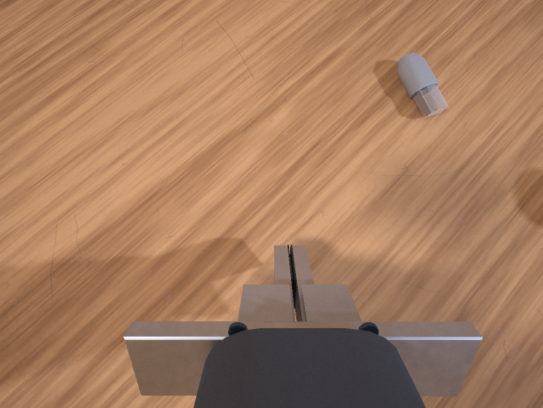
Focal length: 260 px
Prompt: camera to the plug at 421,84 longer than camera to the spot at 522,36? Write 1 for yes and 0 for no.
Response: 0

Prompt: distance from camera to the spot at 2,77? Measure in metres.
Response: 0.16 metres, roughly.

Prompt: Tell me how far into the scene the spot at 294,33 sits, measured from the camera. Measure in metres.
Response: 0.17 metres, roughly.

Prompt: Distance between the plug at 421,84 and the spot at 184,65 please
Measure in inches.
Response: I'd say 6 inches.

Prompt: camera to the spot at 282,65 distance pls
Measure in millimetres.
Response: The camera is 165 millimetres from the spot at 282,65.

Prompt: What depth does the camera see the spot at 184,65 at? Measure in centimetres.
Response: I'd say 16 centimetres.

